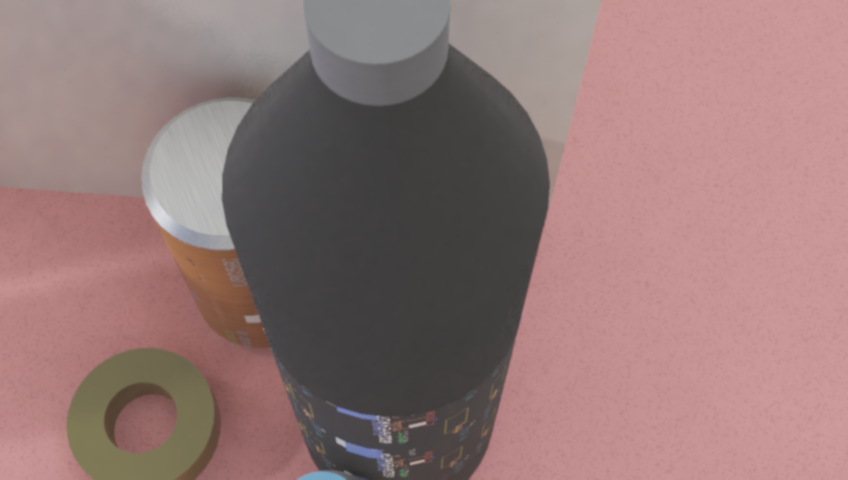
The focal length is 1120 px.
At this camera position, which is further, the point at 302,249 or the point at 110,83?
the point at 110,83

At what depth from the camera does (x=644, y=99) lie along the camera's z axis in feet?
1.906

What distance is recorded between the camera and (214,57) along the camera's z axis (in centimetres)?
43.4

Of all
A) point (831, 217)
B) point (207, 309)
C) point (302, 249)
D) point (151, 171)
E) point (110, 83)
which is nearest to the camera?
point (302, 249)

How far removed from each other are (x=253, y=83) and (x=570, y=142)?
18.8cm

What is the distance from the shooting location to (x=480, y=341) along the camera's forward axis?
31.2 centimetres

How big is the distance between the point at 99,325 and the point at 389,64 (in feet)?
1.138

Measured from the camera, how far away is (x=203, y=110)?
435mm

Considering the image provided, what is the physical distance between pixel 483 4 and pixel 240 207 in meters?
0.145

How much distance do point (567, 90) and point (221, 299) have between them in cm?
16.6

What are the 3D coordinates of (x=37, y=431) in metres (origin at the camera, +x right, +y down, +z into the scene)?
(-0.175, 0.087, 0.506)

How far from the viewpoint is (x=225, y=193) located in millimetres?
294

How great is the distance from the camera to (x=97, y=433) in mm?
487

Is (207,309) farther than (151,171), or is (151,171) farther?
(207,309)

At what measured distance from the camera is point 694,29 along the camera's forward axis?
0.599 m

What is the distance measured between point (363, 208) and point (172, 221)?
178mm

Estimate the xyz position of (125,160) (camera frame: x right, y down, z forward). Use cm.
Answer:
(-13.9, -3.7, 52.0)

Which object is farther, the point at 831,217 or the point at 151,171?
the point at 831,217

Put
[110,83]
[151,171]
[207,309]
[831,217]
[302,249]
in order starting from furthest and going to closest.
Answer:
[831,217] → [207,309] → [110,83] → [151,171] → [302,249]

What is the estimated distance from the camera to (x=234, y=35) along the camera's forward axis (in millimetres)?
419

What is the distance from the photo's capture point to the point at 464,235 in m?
0.269

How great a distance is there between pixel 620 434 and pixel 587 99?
177mm

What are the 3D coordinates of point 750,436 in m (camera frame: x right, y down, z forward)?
(0.149, 0.089, 0.508)
